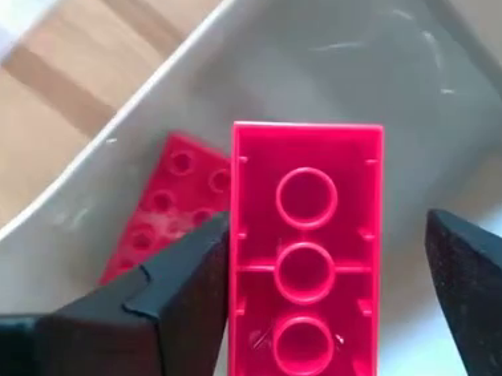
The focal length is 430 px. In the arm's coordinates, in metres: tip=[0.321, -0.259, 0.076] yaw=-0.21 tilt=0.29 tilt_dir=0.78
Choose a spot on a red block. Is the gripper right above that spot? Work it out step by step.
Red block: pixel (307, 251)
Going straight down, the gripper lands at: (337, 226)
Gap right in the image ≈ -0.011 m
Gap up in the image ≈ 0.000 m
Image right, in the arm's axes = (cos(yaw), sin(yaw)) = (cos(-0.21), sin(-0.21)) = (0.978, -0.208)
Image up, in the arm's axes = (-sin(yaw), cos(yaw)) = (0.208, 0.978)
Move = gap right * image right + gap up * image up = -0.011 * (0.978, -0.208) + 0.000 * (0.208, 0.978) = (-0.011, 0.002) m
New position = tip + move = (0.321, -0.259) + (-0.011, 0.002) = (0.310, -0.257) m
Length of the move = sqrt((-0.011)^2 + 0.002^2) = 0.011 m
Lined up (within 0.02 m)? 0.011 < 0.02, so yes
